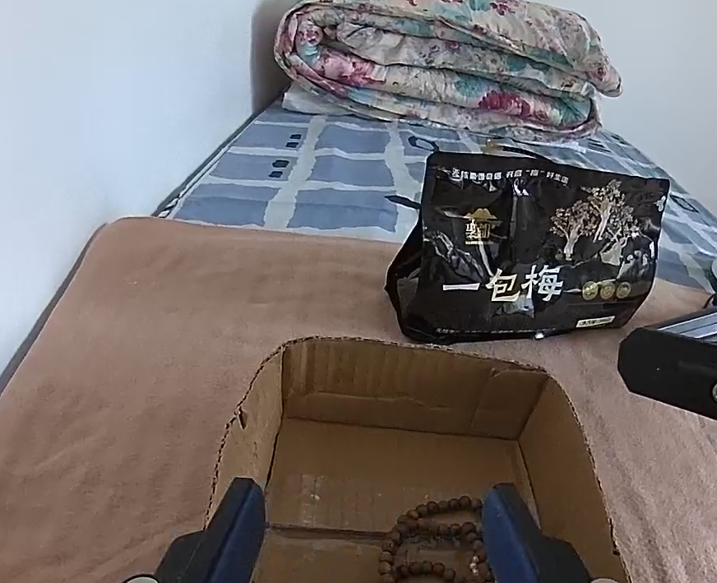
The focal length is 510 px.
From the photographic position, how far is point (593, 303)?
407mm

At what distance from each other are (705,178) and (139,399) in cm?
190.4

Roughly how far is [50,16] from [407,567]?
1.543ft

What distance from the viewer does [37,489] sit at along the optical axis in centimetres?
23.8

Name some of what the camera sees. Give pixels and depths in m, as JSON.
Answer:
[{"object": "cardboard box", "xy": [566, 421], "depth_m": 0.255}]

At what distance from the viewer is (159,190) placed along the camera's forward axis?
614 millimetres

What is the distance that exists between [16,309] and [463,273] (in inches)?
13.75

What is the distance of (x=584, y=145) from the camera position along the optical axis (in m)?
1.166

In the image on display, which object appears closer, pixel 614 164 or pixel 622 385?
pixel 622 385

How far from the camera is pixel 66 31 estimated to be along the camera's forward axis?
0.343m

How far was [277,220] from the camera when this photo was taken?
575 millimetres

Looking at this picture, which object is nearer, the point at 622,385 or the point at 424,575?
the point at 424,575

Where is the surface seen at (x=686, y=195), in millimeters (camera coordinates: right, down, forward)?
(763, -253, 1001)

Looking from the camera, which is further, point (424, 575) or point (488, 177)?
point (488, 177)

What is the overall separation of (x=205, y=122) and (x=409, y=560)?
717 mm

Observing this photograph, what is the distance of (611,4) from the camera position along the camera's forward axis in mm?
1248

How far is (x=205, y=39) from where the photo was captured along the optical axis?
67.8cm

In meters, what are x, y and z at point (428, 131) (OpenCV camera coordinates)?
(0.141, -0.333, 1.004)
